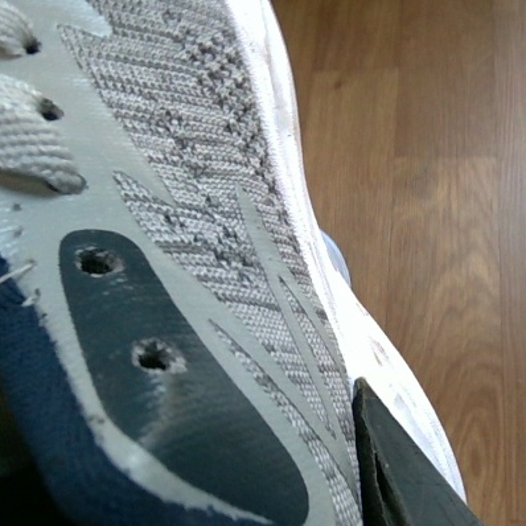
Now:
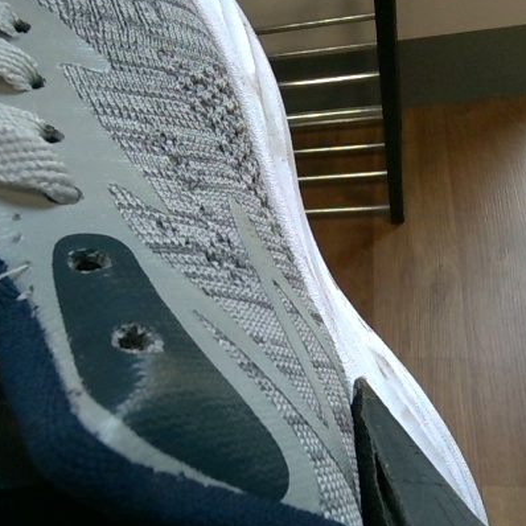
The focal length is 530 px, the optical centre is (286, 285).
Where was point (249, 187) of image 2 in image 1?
moved
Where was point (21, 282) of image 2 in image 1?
moved
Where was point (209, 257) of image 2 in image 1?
moved
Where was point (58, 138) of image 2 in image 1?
moved
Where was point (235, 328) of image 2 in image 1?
moved
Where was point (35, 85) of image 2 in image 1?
moved
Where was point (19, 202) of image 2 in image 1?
moved
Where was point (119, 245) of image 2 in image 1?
moved
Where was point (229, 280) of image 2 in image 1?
moved
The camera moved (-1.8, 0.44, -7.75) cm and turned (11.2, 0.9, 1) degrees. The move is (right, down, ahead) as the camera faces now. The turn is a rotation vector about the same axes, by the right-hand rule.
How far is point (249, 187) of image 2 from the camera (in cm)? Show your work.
Same point in image 1: it moved, so can't triangulate
Depth ≈ 9.9 cm
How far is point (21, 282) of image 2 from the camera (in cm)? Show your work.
Same point in image 1: it moved, so can't triangulate
Depth ≈ 6.0 cm
